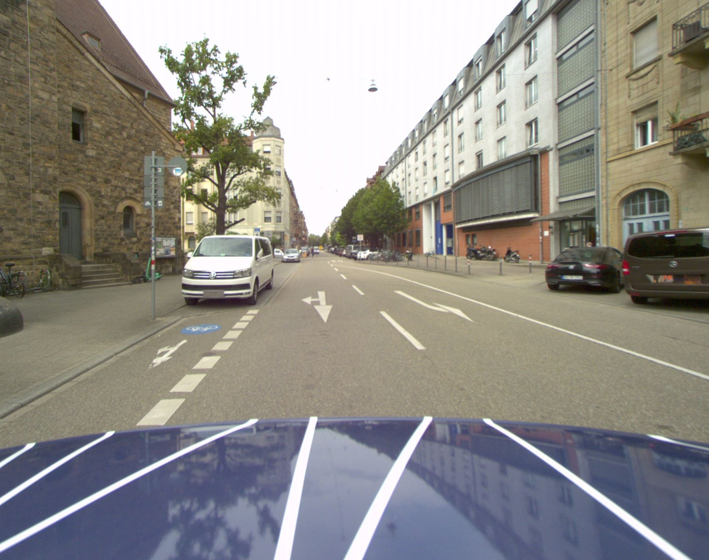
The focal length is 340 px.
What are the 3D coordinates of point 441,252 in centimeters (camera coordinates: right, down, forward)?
(1001, -347, 4173)

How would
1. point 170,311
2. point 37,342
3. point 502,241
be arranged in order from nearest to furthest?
point 37,342
point 170,311
point 502,241

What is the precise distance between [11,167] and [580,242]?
25773mm

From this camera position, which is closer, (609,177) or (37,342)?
(37,342)

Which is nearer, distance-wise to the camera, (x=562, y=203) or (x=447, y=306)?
(x=447, y=306)

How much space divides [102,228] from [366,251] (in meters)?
29.8

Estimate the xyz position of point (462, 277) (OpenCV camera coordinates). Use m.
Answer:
(5.48, -0.20, 18.60)

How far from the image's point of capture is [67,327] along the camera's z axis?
21.2 ft

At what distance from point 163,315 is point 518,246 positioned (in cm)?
2447

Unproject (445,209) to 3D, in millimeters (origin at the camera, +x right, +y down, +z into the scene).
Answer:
(9947, -8025, 39113)

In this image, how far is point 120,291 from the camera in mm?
11186

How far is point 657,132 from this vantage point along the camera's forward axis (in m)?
16.3

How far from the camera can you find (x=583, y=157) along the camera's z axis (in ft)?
65.1

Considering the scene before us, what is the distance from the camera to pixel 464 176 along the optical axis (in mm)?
33868

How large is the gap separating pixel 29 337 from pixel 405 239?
5368 cm

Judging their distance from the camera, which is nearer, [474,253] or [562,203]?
[562,203]

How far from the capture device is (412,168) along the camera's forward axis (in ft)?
166

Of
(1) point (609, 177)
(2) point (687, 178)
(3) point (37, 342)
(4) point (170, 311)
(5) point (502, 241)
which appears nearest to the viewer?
(3) point (37, 342)

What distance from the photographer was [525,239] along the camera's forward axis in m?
25.0

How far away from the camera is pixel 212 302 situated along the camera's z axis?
8.01 m

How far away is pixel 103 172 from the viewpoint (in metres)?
12.8

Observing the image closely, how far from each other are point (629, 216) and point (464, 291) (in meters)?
10.6

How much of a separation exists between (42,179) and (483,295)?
50.7ft
